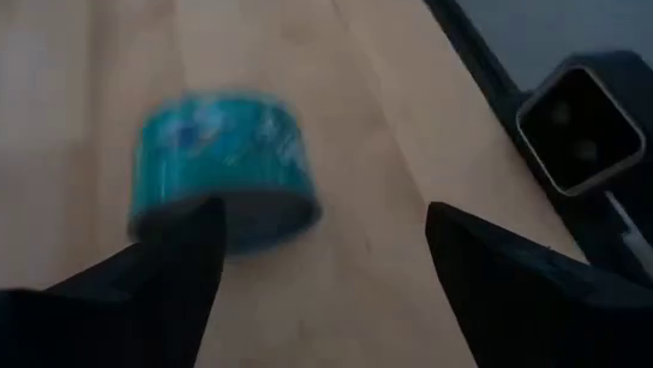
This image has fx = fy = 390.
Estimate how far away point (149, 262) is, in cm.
6.8
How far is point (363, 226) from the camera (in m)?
0.165
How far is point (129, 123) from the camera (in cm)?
18.6
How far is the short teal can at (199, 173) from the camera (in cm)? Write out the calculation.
Real size ≈ 5.4 cm
Edge pixels: (135, 173), (309, 173)
Apparent size = 309 - 135 = 174 px
Depth = focal length * real size / apparent size = 390 * 5.4 / 174 = 12.1 cm
